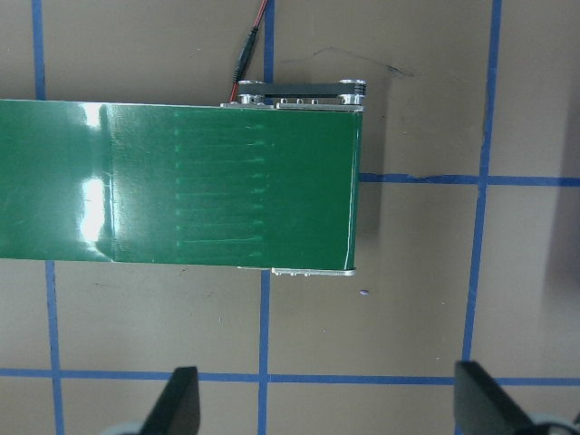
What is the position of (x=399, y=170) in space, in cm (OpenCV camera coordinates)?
(11.6, -5.1, 45.9)

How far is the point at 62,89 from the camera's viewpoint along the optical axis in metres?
0.44

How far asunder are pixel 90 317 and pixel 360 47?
0.42m

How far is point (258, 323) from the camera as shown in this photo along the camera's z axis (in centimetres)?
48.5

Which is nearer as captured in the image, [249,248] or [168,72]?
[249,248]

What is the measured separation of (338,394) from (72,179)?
37.5 cm

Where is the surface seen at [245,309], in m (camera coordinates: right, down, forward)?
(-0.056, 0.106, 0.482)

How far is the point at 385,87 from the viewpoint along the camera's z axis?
0.45 m

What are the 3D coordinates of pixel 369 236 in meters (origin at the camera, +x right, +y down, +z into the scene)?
(0.085, 0.023, 0.470)

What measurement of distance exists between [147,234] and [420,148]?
298 millimetres

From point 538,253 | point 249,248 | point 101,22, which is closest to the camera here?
point 249,248

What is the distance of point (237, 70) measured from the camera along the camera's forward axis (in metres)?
0.43

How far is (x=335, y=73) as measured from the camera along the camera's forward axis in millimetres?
443

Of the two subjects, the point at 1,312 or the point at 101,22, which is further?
the point at 1,312

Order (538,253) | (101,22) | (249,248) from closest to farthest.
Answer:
(249,248), (101,22), (538,253)

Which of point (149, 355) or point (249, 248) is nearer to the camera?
point (249, 248)

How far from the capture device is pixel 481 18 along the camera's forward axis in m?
0.44

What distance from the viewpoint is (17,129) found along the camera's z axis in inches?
15.02

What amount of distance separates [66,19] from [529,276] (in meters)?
0.58

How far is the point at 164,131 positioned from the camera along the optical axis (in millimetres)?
384

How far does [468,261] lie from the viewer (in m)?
0.48

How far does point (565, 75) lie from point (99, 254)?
513mm

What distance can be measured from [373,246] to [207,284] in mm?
193
